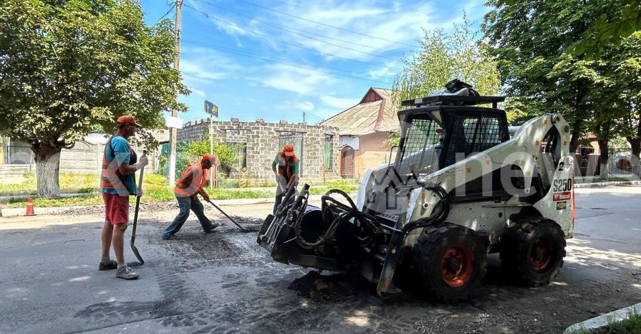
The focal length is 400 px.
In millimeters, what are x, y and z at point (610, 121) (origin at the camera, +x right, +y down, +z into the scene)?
(15761, -2468, 21625)

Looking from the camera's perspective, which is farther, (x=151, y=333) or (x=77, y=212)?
(x=77, y=212)

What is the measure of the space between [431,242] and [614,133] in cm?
2441

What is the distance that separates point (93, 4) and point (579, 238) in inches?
518

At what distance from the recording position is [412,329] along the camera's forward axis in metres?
3.45

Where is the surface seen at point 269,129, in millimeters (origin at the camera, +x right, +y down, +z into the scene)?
(-2400, -1772, 18828)

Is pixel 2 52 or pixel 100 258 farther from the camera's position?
pixel 2 52

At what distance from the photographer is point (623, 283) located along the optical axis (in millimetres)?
4832

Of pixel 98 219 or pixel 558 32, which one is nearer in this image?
pixel 98 219

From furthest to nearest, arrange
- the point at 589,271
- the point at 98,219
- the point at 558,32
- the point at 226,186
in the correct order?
the point at 558,32, the point at 226,186, the point at 98,219, the point at 589,271

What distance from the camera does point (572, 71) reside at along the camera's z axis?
1869cm

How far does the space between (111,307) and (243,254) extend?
84.2 inches

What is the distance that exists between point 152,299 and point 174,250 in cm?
198

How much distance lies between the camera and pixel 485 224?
452cm

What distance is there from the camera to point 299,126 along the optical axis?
64.4 ft

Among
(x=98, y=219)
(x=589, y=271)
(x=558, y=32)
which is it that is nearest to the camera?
(x=589, y=271)

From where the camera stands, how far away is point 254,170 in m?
18.5

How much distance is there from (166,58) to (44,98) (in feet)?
11.4

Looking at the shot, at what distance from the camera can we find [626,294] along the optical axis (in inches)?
175

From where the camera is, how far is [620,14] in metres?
4.40

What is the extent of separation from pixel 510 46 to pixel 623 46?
4885mm

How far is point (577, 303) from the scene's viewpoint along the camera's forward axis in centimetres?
414

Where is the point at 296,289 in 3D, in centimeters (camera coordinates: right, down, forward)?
(-26, 132, 428)
